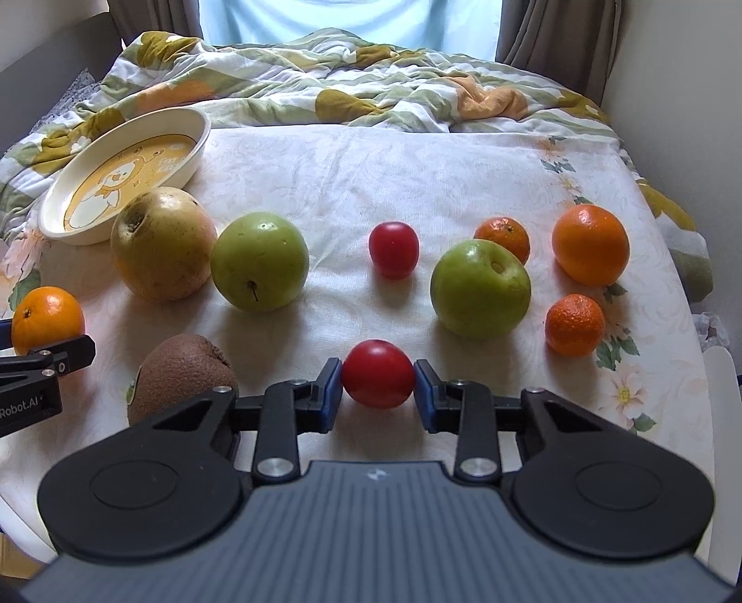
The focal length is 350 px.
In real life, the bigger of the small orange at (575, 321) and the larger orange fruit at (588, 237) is the larger orange fruit.
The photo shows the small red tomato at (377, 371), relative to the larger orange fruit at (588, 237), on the left.
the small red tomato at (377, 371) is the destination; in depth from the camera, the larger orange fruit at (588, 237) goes closer
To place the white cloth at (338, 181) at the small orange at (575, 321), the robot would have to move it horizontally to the right in the image.
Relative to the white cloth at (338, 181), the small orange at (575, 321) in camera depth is closer.
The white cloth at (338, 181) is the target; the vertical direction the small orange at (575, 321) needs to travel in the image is up.
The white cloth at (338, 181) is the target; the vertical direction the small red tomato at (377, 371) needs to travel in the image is up.
